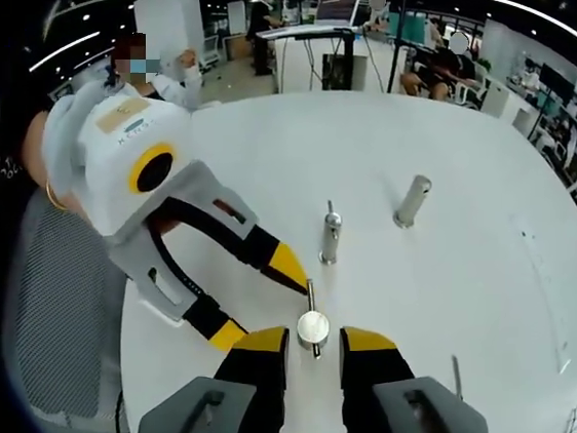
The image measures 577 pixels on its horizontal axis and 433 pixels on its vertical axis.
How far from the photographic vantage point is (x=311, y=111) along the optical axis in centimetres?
41.0

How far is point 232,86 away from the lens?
2744mm

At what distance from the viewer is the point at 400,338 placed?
0.500 ft

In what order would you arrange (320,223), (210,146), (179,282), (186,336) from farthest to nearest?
1. (210,146)
2. (320,223)
3. (186,336)
4. (179,282)

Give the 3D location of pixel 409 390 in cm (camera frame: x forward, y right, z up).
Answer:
(3.8, 3.2, -4.7)

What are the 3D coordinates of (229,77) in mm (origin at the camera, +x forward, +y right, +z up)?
(3156, -1066, 2451)

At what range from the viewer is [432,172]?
0.918 feet

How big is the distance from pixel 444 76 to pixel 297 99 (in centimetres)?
204.2

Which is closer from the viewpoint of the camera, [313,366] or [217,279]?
[313,366]

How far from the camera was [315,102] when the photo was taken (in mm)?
440

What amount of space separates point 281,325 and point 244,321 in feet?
0.112

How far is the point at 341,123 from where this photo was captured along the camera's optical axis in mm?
371

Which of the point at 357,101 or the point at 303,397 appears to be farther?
the point at 357,101

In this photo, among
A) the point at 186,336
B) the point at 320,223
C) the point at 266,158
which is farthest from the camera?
the point at 266,158

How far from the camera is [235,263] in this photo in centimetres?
21.5

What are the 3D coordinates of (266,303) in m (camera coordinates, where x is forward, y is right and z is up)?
(0.187, -0.021, -0.079)

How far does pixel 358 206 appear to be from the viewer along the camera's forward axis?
9.71 inches

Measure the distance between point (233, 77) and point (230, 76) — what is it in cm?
14.7

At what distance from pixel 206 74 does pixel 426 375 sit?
16.216ft

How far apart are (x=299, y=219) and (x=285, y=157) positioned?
4.57 inches

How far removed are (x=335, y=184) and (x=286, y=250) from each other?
0.149m

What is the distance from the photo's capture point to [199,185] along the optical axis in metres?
0.138

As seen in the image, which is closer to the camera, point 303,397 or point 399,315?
point 303,397
